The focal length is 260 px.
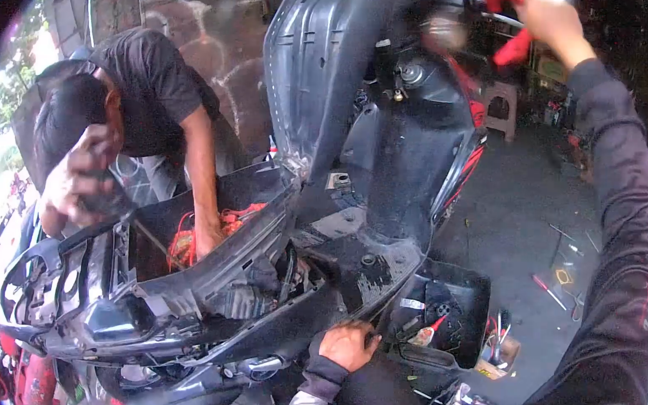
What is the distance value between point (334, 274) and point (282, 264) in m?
0.26

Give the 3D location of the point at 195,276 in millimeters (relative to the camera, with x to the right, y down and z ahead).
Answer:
(-215, 115, 374)

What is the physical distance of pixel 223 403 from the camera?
0.51m

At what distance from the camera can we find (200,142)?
0.48 metres

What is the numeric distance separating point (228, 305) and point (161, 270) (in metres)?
0.16

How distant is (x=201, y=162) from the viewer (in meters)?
0.48

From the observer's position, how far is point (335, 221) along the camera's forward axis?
942 mm

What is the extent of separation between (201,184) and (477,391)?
101.4cm

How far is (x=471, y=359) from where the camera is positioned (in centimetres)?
62.8

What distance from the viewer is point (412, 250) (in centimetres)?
77.6

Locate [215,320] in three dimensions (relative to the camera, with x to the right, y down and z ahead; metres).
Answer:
(-0.212, 0.215, 0.417)

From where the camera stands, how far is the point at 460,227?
110.0 centimetres

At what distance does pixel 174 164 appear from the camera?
790 millimetres

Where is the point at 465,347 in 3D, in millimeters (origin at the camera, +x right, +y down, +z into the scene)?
(476, 493, 676)

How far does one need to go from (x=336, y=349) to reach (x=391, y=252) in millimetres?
432

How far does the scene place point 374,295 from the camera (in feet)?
2.20

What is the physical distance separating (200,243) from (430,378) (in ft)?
2.63
